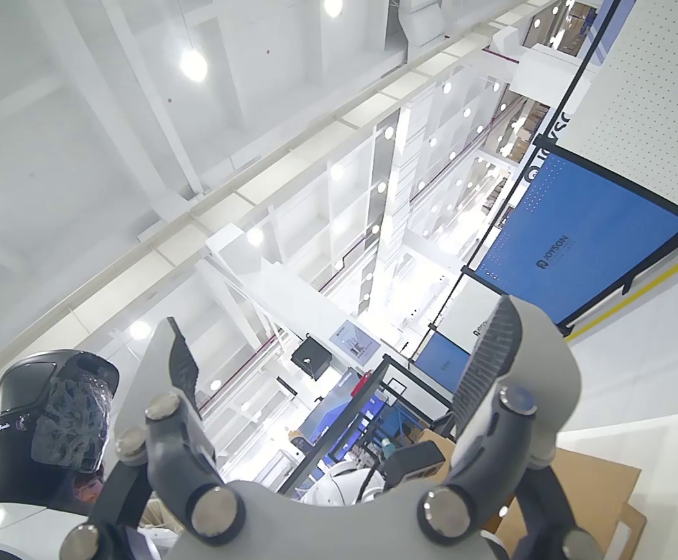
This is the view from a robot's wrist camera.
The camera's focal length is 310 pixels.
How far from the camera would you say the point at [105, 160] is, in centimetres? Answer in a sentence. Along the camera's viewing axis, the point at [105, 160] is 346.7 centimetres out.
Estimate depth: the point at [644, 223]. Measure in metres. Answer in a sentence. The depth of the point at [644, 223] is 1.928 metres.
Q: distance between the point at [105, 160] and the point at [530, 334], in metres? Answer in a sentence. Between the point at [105, 160] and the point at [530, 334], the distance is 4.515 metres.
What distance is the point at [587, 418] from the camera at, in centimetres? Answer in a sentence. Seen from the camera, the point at [587, 418] lies at a depth of 171.0 centimetres.
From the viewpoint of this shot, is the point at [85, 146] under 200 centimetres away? nope
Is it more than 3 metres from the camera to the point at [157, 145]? yep
